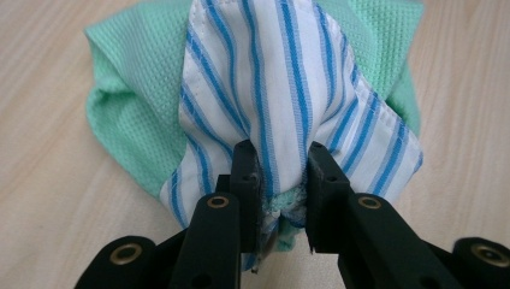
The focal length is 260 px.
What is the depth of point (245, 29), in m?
0.089
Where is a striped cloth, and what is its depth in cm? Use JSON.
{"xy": [277, 90], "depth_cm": 8.6}
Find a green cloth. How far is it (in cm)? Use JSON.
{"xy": [137, 40], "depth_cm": 10.8}
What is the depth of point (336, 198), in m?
0.076
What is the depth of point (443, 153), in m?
0.138
